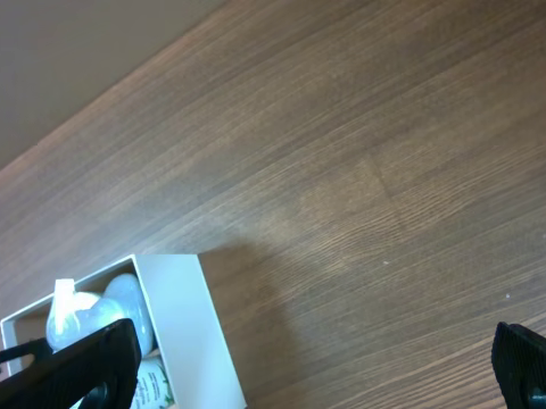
In the approach direction, what's the distance between the fingertips and the box located at (188,331)?
A. 11 cm
B. 21 cm
B

I'm aiming for the box located at (188,331): left or right from here?
A. left
B. right
A

